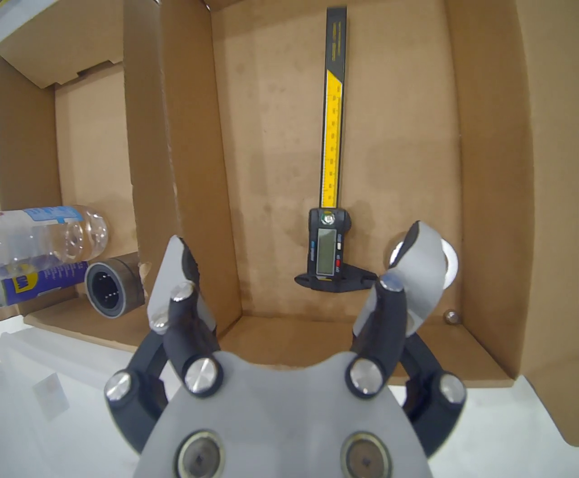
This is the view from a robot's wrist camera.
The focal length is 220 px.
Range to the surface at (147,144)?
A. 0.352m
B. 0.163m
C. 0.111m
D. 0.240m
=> B
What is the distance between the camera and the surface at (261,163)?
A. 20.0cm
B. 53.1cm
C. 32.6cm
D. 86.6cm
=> A
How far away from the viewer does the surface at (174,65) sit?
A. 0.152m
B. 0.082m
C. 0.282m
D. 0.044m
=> A
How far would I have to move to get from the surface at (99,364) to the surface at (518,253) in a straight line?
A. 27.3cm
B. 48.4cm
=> B
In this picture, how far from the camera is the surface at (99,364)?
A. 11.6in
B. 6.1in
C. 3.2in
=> A
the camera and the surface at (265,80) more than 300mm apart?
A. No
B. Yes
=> A
